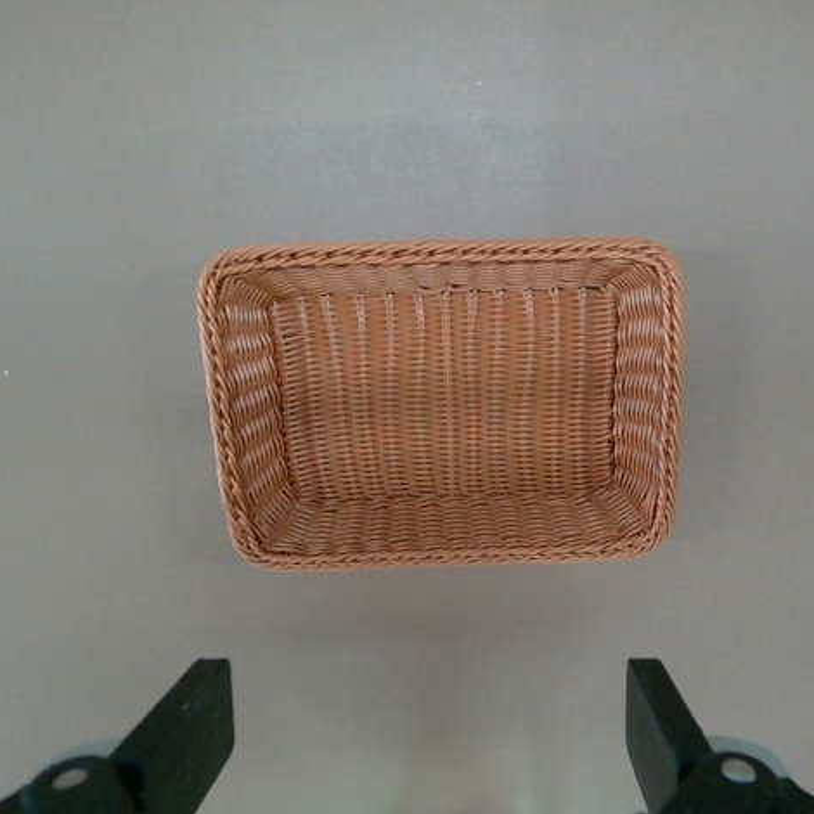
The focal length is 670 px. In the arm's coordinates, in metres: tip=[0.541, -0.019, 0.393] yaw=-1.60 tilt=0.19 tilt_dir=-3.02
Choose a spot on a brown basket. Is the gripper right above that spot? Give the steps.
Brown basket: pixel (426, 402)
Spot straight below the gripper: (445, 363)
Gap right in the picture ~ -0.016 m
Gap up in the picture ~ -0.031 m
Picture right, in the arm's axes = (cos(yaw), sin(yaw)) = (cos(-1.60), sin(-1.60)) = (-0.029, -1.000)
Picture up, in the arm's axes = (-sin(yaw), cos(yaw)) = (1.000, -0.029)
Move = gap right * picture right + gap up * picture up = -0.016 * (-0.029, -1.000) + (-0.031) * (1.000, -0.029) = (-0.031, 0.017) m
Target = tip + move = (0.541, -0.019) + (-0.031, 0.017) = (0.510, -0.002) m
Distance to move = sqrt((-0.031)**2 + 0.017**2) = 0.035 m
Lined up (within 0.02 m)? 0.035 >= 0.02, so no
